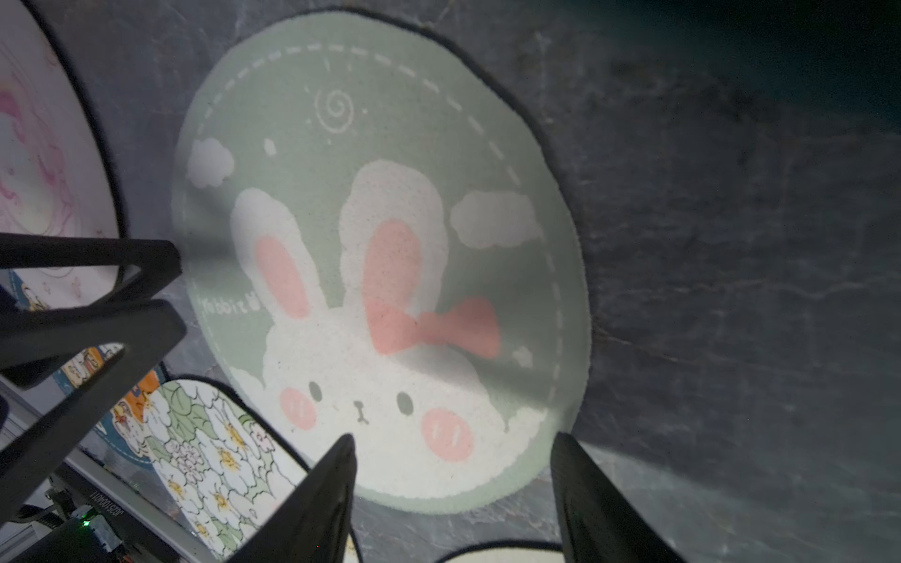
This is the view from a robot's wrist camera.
<question>Is the bunny coaster located at (x=377, y=233) to the gripper's left or to its right?</question>
<answer>left</answer>
